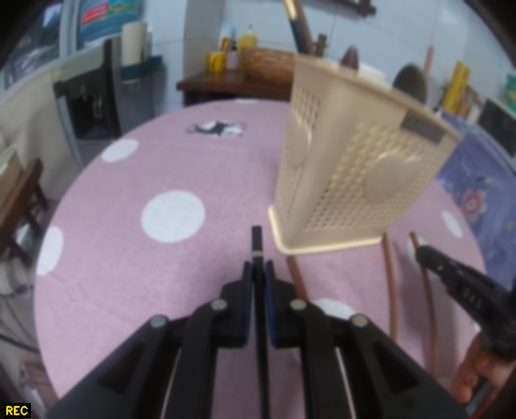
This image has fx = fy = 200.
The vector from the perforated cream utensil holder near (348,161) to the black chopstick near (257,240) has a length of 78 millimeters.
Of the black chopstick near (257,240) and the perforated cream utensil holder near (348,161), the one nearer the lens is the perforated cream utensil holder.
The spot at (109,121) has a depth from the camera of 521 millimeters.
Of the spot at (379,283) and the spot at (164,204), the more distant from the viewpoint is the spot at (164,204).
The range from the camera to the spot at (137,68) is 422 millimeters.
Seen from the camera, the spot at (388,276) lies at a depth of 174 millimeters.
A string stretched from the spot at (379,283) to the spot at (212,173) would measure 233 millimeters.
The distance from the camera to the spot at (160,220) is 186 millimeters.
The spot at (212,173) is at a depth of 242 millimeters.
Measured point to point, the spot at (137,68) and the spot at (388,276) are 816 millimeters apart.
